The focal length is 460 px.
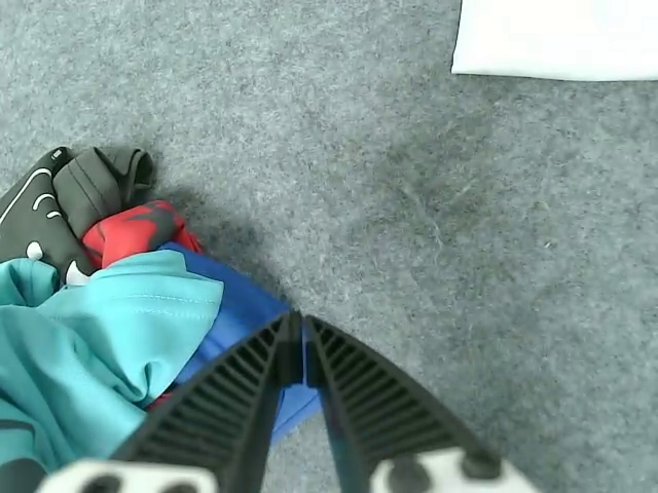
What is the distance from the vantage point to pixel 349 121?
29.0 centimetres

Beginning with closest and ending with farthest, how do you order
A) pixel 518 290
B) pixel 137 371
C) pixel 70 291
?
pixel 137 371 < pixel 70 291 < pixel 518 290

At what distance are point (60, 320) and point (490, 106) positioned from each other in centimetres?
25.7

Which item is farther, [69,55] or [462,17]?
[69,55]

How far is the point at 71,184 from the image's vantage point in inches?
10.13

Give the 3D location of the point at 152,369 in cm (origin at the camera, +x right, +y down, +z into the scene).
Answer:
(-7.5, 5.2, 19.9)

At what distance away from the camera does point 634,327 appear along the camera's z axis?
24.7 centimetres

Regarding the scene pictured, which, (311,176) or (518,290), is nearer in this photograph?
(518,290)

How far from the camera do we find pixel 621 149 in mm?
259

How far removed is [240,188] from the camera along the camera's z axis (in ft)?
0.976

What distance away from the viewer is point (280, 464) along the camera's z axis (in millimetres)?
270

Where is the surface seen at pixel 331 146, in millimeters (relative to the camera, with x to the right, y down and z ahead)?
(3, -64, 290)

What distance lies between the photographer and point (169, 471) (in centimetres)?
7.4

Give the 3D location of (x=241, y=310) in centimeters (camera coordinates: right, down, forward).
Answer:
(-4.4, 3.2, 23.6)

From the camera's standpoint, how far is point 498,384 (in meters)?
0.255

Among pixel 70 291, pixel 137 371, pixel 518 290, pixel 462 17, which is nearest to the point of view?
pixel 137 371

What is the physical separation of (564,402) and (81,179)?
0.287 meters

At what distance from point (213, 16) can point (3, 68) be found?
0.550 feet

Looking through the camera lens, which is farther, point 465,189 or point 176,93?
point 176,93

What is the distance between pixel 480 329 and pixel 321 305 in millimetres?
92

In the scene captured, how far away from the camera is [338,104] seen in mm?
293

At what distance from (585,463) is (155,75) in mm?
351

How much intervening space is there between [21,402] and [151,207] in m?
0.118
